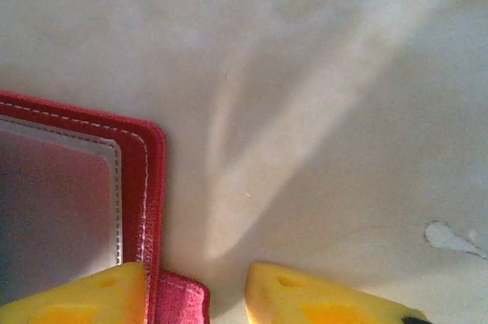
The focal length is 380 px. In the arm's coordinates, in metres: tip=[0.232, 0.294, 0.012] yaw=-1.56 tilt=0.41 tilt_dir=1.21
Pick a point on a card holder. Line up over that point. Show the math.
Card holder: pixel (178, 316)
Going straight down, the gripper lands at: (206, 273)
Offset right in the picture: about -0.008 m
Offset up in the picture: about -0.015 m
Picture right, in the arm's axes = (cos(yaw), sin(yaw)) = (cos(-1.56), sin(-1.56)) = (0.011, -1.000)
Picture up, in the arm's axes = (-sin(yaw), cos(yaw)) = (1.000, 0.011)
Move = offset right * picture right + offset up * picture up = -0.008 * (0.011, -1.000) + (-0.015) * (1.000, 0.011) = (-0.015, 0.008) m
New position = tip + move = (0.232, 0.294) + (-0.015, 0.008) = (0.217, 0.302) m
Length of the move = sqrt((-0.015)^2 + 0.008^2) = 0.017 m
Lined up already (within 0.02 m)? 0.017 < 0.02, so yes
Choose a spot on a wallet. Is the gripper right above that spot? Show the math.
Wallet: pixel (25, 194)
Going straight down, the gripper lands at: (206, 273)
Offset right in the picture: about -0.051 m
Offset up in the picture: about 0.017 m
Picture right, in the arm's axes = (cos(yaw), sin(yaw)) = (cos(-1.56), sin(-1.56)) = (0.011, -1.000)
Picture up, in the arm's axes = (-sin(yaw), cos(yaw)) = (1.000, 0.011)
Move = offset right * picture right + offset up * picture up = -0.051 * (0.011, -1.000) + 0.017 * (1.000, 0.011) = (0.016, 0.051) m
New position = tip + move = (0.232, 0.294) + (0.016, 0.051) = (0.248, 0.345) m
Length of the move = sqrt(0.016^2 + 0.051^2) = 0.053 m
Lined up (within 0.02 m)? 0.053 >= 0.02, so no
